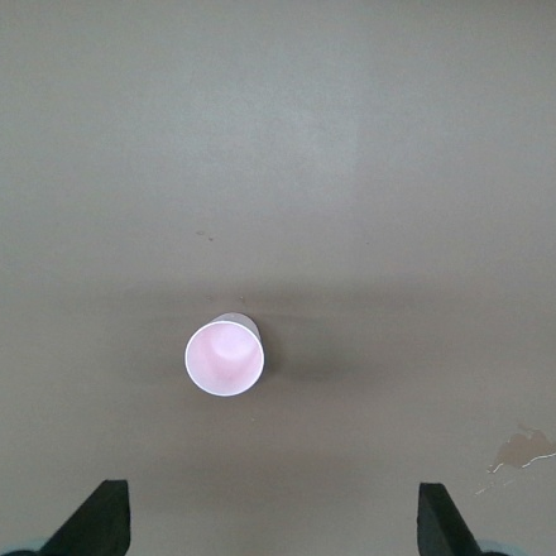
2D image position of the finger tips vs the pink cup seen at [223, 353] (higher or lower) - lower
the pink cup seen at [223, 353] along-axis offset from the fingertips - 386 mm
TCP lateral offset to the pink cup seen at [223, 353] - left 85 mm
